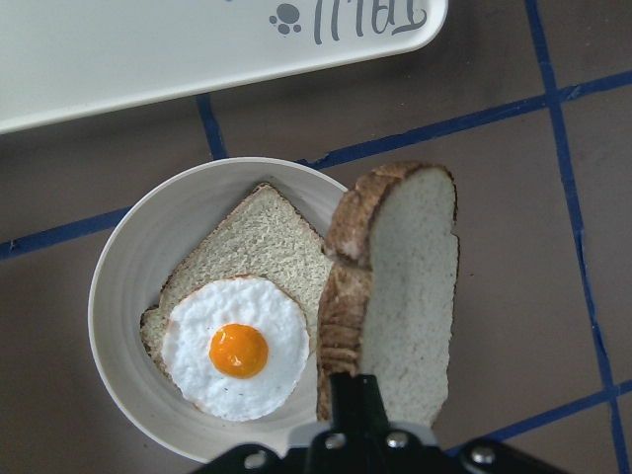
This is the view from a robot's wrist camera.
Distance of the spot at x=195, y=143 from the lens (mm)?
About 300 mm

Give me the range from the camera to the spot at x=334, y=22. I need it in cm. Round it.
About 31 cm

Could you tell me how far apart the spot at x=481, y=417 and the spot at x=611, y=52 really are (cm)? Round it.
About 29 cm

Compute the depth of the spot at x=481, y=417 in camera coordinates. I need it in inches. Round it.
About 14 in

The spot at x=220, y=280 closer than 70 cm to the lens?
Yep

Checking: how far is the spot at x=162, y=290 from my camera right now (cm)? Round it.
About 29 cm

